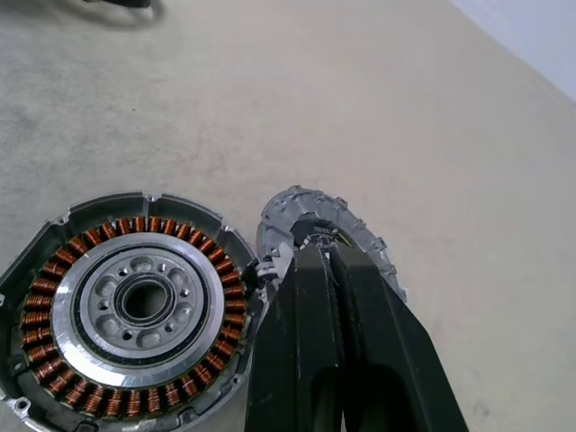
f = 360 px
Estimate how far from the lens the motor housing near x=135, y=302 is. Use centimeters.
13.5 cm
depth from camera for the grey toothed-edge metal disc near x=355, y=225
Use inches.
7.4 in
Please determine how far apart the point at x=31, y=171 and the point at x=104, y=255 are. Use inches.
2.8 in
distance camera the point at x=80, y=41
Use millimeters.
227 mm
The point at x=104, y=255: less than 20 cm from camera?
yes
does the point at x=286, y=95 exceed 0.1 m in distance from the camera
yes
